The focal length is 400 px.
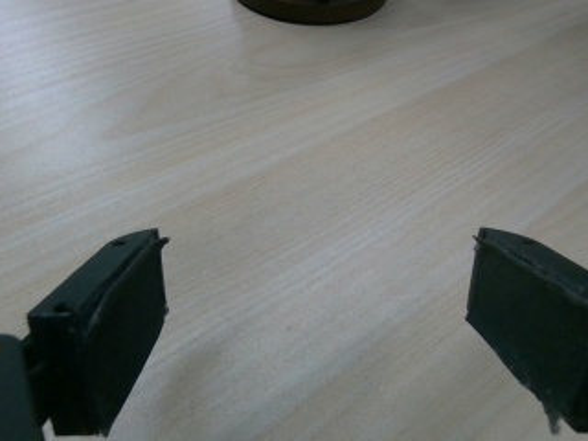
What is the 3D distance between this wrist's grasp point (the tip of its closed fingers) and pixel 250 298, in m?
0.032

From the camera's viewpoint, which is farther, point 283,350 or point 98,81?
point 98,81

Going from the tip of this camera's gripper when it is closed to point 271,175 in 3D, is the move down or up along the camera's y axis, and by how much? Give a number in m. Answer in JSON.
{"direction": "up", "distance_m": 0.026}

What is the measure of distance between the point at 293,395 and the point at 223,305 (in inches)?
1.37

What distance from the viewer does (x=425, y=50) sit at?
0.230m

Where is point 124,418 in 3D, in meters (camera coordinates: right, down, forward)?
(-0.046, 0.053, 0.105)

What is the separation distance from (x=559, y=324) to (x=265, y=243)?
93 mm

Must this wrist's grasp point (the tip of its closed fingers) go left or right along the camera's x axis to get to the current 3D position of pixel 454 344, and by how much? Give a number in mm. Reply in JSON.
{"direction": "right", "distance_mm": 42}

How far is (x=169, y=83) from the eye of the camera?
19.6cm

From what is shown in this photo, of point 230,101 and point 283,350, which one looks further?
point 230,101

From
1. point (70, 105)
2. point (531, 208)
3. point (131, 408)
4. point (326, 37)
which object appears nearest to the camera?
point (131, 408)

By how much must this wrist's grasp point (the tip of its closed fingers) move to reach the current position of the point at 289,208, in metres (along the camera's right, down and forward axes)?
(-0.009, -0.012, 0.039)

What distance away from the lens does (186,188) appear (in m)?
0.156

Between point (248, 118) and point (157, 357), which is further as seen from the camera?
point (248, 118)

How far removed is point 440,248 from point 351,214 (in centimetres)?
3.4

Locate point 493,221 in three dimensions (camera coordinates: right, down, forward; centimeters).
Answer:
(7.7, 0.0, 15.5)

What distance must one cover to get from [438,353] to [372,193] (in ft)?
0.214

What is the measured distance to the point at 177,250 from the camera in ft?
0.453

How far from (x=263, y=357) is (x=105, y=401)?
0.187ft

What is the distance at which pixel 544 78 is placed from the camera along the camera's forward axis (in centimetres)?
22.0

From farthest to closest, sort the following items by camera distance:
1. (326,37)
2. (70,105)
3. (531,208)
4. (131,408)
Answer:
(326,37) > (70,105) > (531,208) > (131,408)

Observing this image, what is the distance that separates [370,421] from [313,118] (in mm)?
129

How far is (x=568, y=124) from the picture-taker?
0.196 meters

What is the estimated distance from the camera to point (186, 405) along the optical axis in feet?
0.355

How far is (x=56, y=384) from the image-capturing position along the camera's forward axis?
2.41 inches

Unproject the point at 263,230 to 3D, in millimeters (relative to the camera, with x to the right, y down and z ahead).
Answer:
(-11, 4, 146)

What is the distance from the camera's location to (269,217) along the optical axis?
0.149 m
